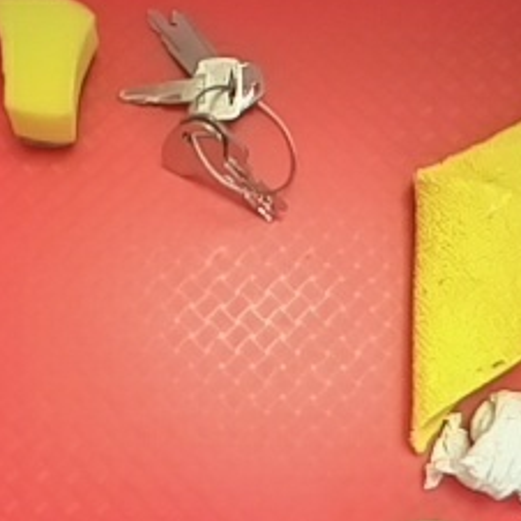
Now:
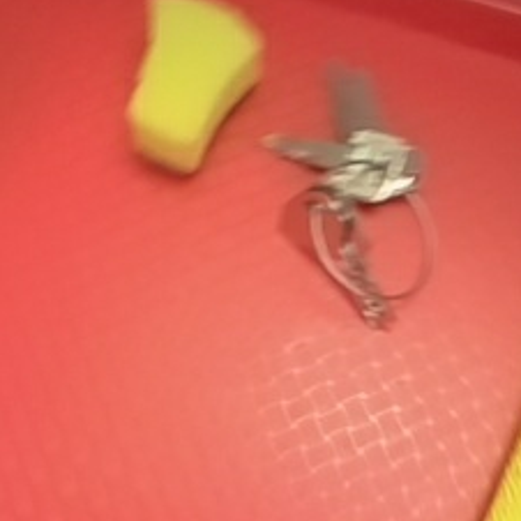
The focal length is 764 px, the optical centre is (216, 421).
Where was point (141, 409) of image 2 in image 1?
[109, 354]
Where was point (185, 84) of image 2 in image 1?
[44, 67]
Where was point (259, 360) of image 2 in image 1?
[190, 279]
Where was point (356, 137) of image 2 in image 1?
[200, 68]
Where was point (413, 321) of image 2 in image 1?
[299, 204]
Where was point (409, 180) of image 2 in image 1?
[253, 91]
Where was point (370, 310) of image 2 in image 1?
[263, 206]
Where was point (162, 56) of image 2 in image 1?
[15, 49]
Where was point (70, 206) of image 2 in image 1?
out of view
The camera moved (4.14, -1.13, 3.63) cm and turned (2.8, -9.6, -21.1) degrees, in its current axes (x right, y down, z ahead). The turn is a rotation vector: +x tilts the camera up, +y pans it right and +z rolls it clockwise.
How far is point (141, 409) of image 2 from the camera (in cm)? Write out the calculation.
Match in image 1: (109, 354)
Lens distortion: small
With the camera's turn undone = (109, 354) rotated by (-2.8, 9.6, 21.1) degrees = (259, 381)
Shift in x = 259 - 141 = 118 px
Pixels from centre = 259 - 216 = 43 px
Depth = (focal length * move right - pixels from centre * move ahead) / shift = (764 * 4.14 - 43 * 3.63) / 118 = (3162.96 - 156.09) / 118 = 3006.87 / 118 = 25.5 cm
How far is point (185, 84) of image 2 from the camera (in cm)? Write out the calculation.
Match in image 1: (44, 67)
Lens distortion: too large to triangulate
Depth by eye: about 24.4 cm
